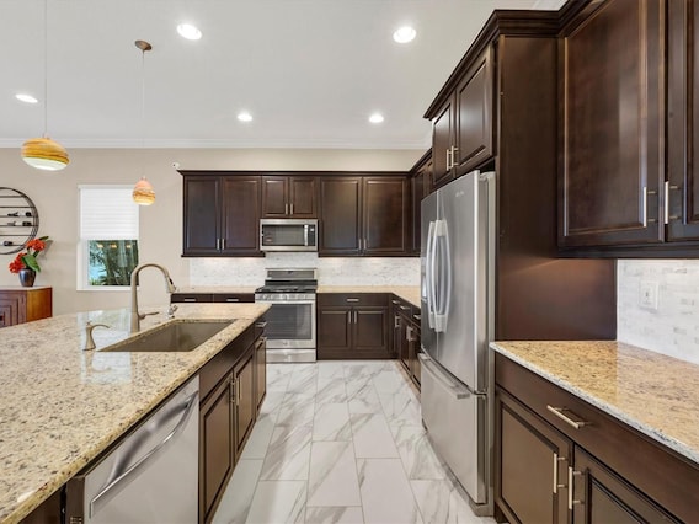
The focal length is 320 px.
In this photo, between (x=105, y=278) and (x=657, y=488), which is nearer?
(x=657, y=488)

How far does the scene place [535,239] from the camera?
1.67m

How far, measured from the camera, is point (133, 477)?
0.86 m

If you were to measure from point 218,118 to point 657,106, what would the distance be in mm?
3944

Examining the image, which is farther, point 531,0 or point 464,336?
point 531,0

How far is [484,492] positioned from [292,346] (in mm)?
2719

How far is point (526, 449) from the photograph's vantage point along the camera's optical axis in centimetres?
142

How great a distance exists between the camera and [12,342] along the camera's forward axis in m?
1.42

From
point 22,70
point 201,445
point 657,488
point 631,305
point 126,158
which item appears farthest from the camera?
point 126,158

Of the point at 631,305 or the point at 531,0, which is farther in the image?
the point at 531,0

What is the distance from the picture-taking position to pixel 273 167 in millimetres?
4653

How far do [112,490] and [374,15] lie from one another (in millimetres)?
2829

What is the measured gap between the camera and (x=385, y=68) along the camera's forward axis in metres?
2.90

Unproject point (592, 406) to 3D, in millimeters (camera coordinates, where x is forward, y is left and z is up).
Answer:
(1080, -774, -463)

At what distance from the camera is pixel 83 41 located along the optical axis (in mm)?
2415

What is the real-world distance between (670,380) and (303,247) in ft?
11.6

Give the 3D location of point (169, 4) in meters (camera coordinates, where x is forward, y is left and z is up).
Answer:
(2.09, 1.21, 1.72)

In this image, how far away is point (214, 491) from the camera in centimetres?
150

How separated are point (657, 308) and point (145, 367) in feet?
7.06

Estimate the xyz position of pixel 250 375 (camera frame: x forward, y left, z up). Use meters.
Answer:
(2.21, 0.69, -0.79)

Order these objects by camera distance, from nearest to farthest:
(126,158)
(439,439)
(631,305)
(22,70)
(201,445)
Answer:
(201,445) < (631,305) < (439,439) < (22,70) < (126,158)

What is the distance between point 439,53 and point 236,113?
2.29 meters

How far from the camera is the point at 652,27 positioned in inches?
47.6
